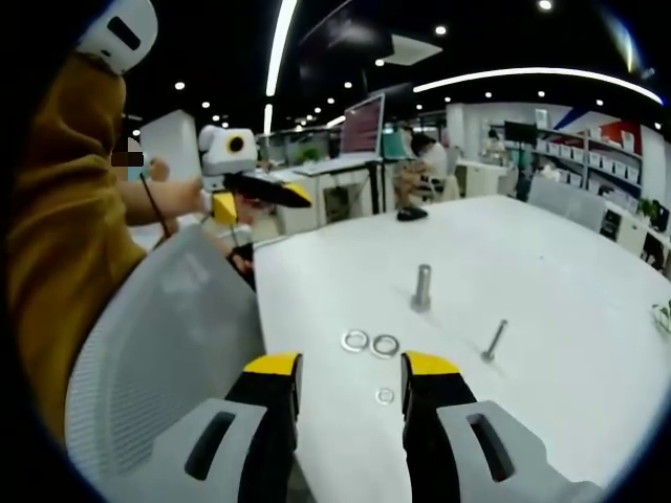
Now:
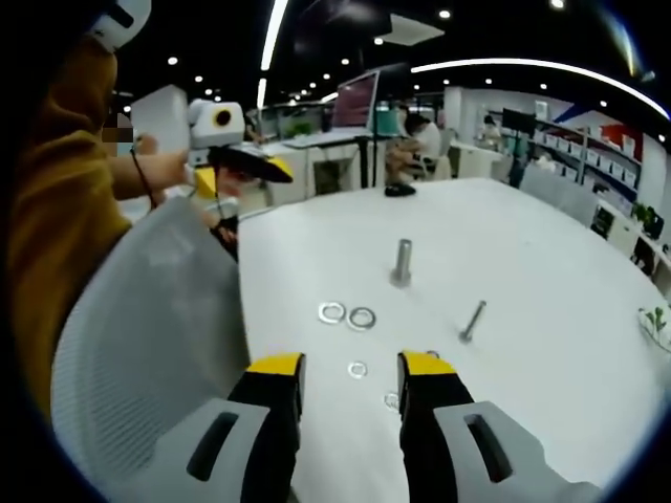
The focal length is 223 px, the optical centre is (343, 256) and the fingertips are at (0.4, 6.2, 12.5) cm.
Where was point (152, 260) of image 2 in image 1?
[166, 287]
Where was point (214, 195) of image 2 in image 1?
[234, 220]
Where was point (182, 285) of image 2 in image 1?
[201, 314]
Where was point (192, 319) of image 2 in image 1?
[211, 347]
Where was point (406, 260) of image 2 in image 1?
[425, 285]
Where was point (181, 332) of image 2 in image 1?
[201, 361]
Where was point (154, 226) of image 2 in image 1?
[170, 254]
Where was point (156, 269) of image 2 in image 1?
[172, 297]
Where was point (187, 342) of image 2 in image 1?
[207, 371]
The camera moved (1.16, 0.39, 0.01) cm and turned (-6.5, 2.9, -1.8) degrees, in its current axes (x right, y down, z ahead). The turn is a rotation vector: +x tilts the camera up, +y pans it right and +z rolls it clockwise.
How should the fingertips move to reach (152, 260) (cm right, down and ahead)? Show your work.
Match in image 1: (166, 287)
Lens distortion: too large to triangulate
Estimated depth: about 17.1 cm
Right of the camera: about -20.1 cm
Down from the camera: about 0.4 cm
From the fingertips = (right, down, depth) - fingertips = (-20.1, 0.4, 17.1) - (0.4, 6.2, 12.5) = (-20.5, -5.8, 4.6) cm
Would the fingertips close on that exact spot? no
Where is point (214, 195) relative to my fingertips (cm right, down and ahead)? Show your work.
Match in image 1: (234, 220)
Lens distortion: too large to triangulate
Estimated depth: about 19.8 cm
Right of the camera: about -13.4 cm
Down from the camera: about -6.3 cm
From the fingertips = (right, down, depth) - fingertips = (-13.4, -6.3, 19.8) - (0.4, 6.2, 12.5) = (-13.8, -12.5, 7.3) cm
Would the fingertips close on that exact spot? no
